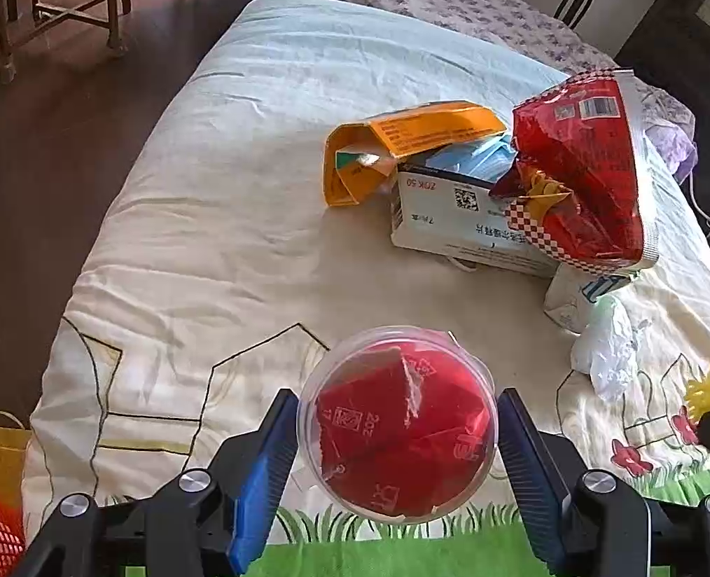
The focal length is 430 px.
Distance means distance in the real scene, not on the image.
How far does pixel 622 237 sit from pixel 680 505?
122 mm

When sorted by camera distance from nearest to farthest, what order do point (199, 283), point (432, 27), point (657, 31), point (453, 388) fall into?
point (453, 388)
point (199, 283)
point (432, 27)
point (657, 31)

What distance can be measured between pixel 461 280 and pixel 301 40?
0.252 meters

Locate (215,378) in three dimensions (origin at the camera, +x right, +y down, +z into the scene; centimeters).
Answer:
(-5.5, 3.5, 16.1)

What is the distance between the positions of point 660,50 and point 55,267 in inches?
67.61

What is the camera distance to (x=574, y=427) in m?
0.184

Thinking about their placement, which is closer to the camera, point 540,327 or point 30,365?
point 540,327

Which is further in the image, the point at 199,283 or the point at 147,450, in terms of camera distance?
the point at 199,283

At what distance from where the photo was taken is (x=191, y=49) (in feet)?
3.799

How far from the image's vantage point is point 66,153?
847mm

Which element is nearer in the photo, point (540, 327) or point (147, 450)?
point (147, 450)

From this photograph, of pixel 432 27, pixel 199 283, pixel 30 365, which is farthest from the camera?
pixel 30 365

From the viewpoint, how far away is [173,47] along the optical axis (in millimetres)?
1146

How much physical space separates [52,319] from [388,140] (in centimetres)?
75.9

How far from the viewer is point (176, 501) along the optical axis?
2.73 inches

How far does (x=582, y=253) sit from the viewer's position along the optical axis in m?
0.160

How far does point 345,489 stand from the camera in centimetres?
9.0

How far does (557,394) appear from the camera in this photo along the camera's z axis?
193mm

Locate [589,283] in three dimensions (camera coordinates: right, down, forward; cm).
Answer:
(11.3, -0.3, 18.7)

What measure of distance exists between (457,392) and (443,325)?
11.0cm

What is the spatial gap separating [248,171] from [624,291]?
0.244 meters

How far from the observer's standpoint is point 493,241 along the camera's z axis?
209 mm

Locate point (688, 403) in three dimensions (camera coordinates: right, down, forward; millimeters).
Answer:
(146, 52, 144)
